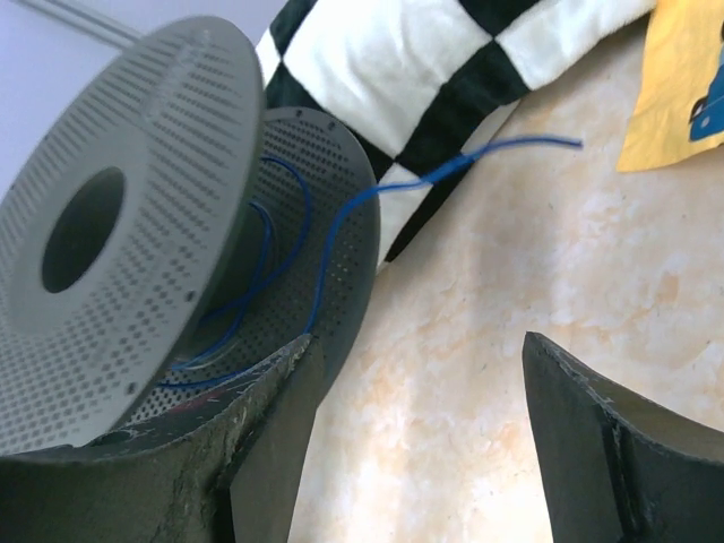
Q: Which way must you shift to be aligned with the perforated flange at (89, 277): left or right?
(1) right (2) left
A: 2
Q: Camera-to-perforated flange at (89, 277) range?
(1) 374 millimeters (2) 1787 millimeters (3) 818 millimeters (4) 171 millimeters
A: 4
